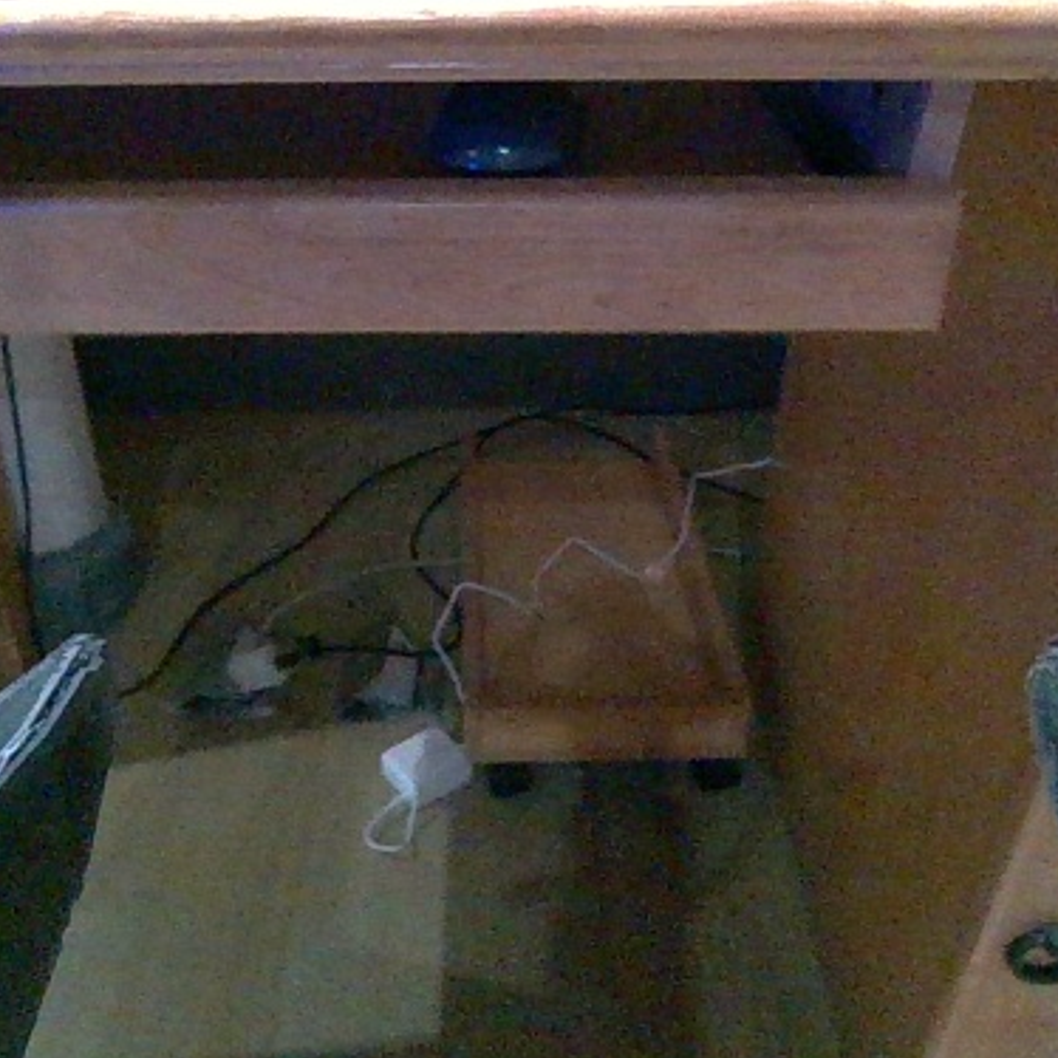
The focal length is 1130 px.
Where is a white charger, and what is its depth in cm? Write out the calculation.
Position in the image: (414, 768)
Edges: (363, 834), (451, 742)
Span in the image = sqrt((451 - 363)^2 + (834 - 742)^2) = 127 px
Physical span ≈ 11.4 cm
Depth = focal length * physical span / span in the image = 1130 * 11.4 / 127 = 101.4 cm
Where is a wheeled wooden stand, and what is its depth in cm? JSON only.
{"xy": [595, 629], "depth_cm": 107.6}
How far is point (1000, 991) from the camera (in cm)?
60.5
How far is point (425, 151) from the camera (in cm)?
38.9
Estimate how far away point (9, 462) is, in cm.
110.7
